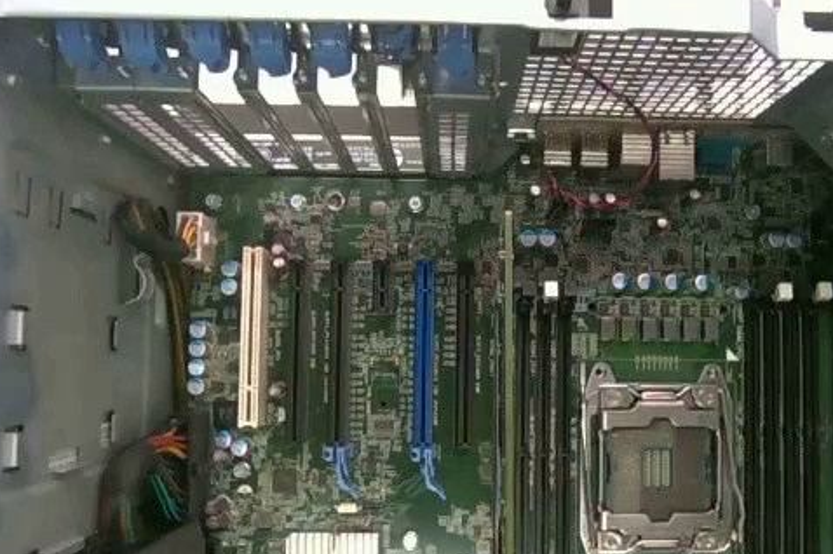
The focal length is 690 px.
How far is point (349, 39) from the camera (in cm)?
22.6
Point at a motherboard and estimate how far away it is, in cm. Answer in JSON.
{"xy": [666, 342], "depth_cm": 34.5}
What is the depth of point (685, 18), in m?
0.198
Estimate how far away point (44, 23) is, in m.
0.222
